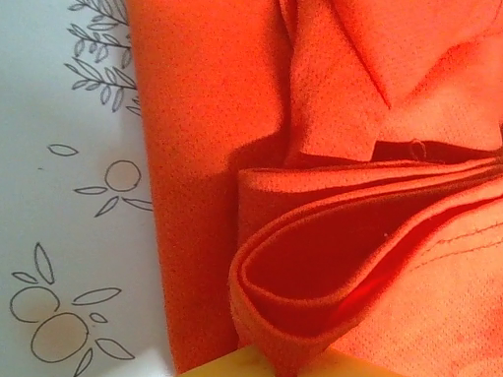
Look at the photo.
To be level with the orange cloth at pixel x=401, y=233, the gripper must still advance 2.2 centimeters.
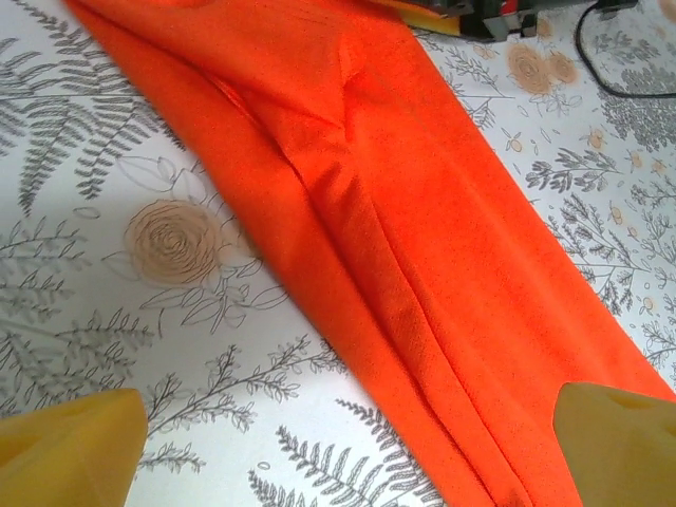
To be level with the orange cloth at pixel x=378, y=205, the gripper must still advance 13.4 centimeters.
